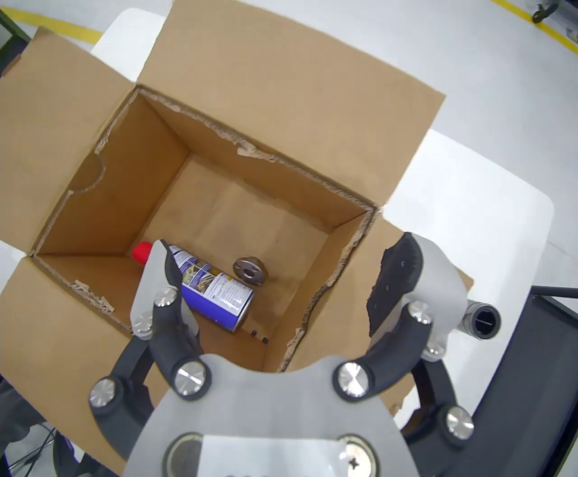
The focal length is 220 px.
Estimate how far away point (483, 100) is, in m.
1.067
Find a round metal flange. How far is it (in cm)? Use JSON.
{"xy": [249, 268], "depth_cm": 32.7}
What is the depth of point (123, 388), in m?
0.065
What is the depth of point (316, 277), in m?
0.276
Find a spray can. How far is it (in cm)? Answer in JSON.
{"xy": [213, 293], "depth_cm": 29.8}
